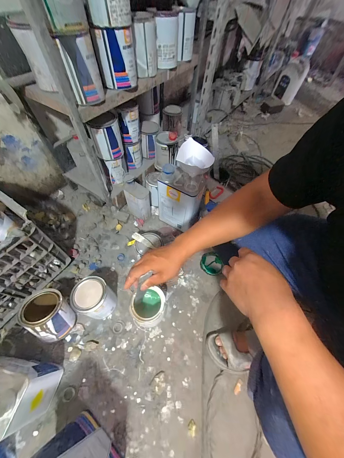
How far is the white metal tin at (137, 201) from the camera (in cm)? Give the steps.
Edge pixels: (134, 181), (143, 220)
Actual span ≈ 17.7 cm
Span in the image = √((143 - 134)² + (220 - 181)²) = 40 px
Focal length ≈ 170 px
Depth = focal length × actual span / span in the image = 170 × 17.7 / 40 = 75.2 cm
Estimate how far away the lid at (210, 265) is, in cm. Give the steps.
Edge pixels: (211, 251), (211, 275)
Actual span ≈ 9.9 cm
Span in the image = 275 - 251 = 24 px
Depth = focal length × actual span / span in the image = 170 × 9.9 / 24 = 70.1 cm
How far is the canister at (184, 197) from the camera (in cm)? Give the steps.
Edge pixels: (180, 167), (180, 230)
Actual span ≈ 25.8 cm
Span in the image = 230 - 167 = 63 px
Depth = focal length × actual span / span in the image = 170 × 25.8 / 63 = 69.6 cm
